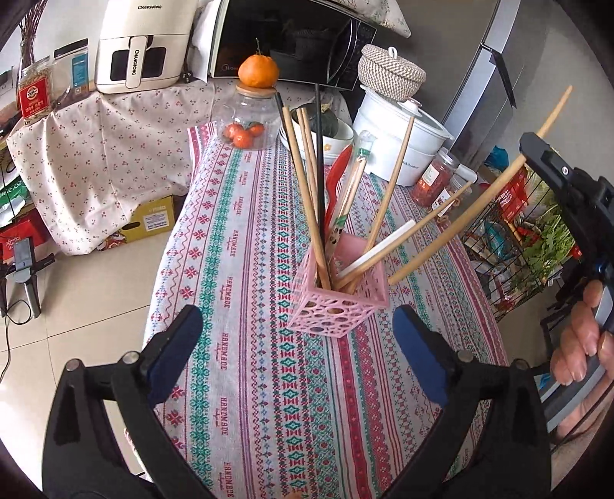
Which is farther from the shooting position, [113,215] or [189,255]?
[113,215]

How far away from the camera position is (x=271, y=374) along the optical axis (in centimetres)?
21.7

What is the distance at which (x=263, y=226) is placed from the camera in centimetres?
34.0

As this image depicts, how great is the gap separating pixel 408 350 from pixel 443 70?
2.745 ft

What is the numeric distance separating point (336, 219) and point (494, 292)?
60.9 centimetres

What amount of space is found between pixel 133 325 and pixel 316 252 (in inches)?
20.99

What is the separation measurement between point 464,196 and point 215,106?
2.070 feet

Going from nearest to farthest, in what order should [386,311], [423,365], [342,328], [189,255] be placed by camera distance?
[423,365], [342,328], [189,255], [386,311]

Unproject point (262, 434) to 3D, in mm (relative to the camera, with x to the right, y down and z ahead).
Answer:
(-33, 187, 171)

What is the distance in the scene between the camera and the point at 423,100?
1.985 ft

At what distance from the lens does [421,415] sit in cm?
20.7

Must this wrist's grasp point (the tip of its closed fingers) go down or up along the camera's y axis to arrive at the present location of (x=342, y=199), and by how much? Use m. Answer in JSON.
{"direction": "up", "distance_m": 0.074}

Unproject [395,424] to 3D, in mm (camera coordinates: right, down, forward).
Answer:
(117, 217, 198)

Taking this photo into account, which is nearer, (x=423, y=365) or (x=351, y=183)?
(x=423, y=365)

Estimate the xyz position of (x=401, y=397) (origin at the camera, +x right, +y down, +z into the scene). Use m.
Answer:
(0.130, 0.193, 0.224)

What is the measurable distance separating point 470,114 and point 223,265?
77.1 centimetres

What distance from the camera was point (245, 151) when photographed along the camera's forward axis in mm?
452

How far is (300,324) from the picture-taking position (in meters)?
0.246

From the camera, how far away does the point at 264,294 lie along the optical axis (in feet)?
0.907

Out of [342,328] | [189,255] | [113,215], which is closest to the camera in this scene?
[342,328]

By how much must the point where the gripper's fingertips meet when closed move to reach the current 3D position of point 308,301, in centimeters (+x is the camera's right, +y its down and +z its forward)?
(1.1, 2.0, 8.1)

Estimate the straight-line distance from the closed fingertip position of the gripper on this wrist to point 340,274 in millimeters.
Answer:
120

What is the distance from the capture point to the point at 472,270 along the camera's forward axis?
16.66 inches

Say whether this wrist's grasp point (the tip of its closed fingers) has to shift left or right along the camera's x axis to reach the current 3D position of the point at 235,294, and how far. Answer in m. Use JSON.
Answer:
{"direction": "left", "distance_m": 0.071}

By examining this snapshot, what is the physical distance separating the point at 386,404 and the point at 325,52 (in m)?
0.764

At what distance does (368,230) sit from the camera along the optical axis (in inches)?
15.89

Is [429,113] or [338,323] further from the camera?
[429,113]
